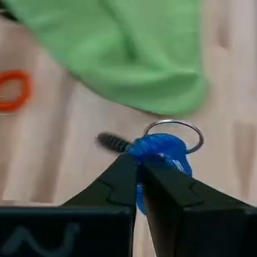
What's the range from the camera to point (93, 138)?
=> 29.9 centimetres
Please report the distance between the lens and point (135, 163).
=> 9.1 centimetres
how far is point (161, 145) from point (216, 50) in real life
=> 35.7 centimetres
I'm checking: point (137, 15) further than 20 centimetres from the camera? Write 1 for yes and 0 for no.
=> 1
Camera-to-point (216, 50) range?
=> 40.8 centimetres
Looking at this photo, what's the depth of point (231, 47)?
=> 41.9 centimetres
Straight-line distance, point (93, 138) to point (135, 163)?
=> 21.4 centimetres
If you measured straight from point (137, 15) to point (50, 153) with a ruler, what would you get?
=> 21.9 centimetres
